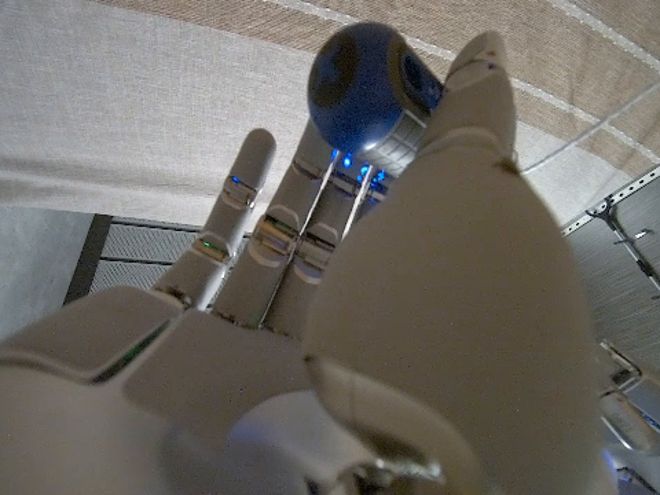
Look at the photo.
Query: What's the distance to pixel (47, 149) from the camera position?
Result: 0.524 metres
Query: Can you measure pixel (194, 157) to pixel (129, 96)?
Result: 0.138 metres
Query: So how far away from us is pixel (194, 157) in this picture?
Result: 0.587 metres
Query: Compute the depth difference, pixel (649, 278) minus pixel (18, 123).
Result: 1.292 metres
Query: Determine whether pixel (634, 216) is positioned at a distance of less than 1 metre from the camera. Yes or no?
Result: no
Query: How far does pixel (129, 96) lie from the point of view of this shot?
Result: 0.481 metres
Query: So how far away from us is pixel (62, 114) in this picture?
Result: 0.484 metres
